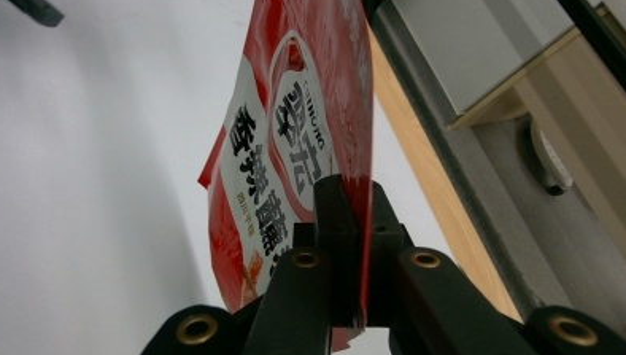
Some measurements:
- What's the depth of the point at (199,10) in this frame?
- 46.1 cm
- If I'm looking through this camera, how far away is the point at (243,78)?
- 18.6 cm
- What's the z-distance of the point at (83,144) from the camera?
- 32.7 cm
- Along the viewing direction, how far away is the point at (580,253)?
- 154.6 cm
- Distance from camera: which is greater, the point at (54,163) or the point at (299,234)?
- the point at (54,163)
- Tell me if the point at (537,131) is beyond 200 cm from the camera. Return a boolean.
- false
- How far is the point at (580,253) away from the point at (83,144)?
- 191.9 cm
